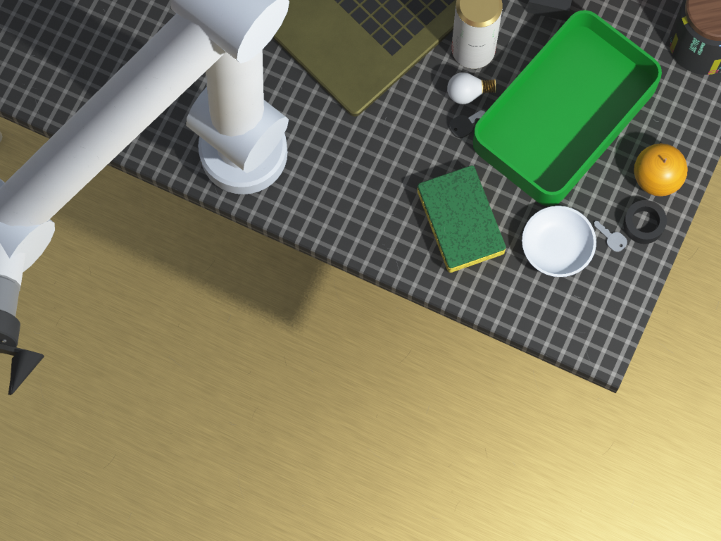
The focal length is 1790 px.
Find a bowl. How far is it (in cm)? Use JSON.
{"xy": [559, 241], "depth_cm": 209.1}
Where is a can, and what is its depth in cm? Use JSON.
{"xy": [476, 32], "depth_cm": 204.2}
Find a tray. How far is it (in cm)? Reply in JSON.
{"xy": [566, 108], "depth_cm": 213.6}
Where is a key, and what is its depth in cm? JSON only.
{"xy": [612, 238], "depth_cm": 209.2}
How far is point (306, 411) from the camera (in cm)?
289.7
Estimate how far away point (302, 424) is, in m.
2.891
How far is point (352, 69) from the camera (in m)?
2.142
